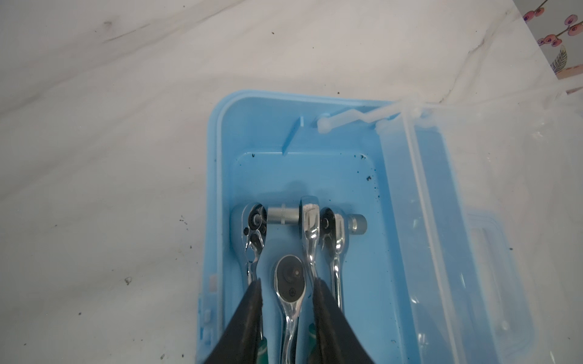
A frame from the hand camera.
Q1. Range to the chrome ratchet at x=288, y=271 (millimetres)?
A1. The depth is 150mm.

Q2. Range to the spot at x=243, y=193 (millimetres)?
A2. I'd estimate 170mm.

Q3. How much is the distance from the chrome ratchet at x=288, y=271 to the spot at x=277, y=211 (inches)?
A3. Around 1.6in.

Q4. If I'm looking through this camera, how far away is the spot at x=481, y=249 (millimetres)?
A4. 215mm, roughly.

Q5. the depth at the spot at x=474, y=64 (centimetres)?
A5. It's 28.7cm away.

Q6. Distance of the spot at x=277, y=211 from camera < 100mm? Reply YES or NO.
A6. NO

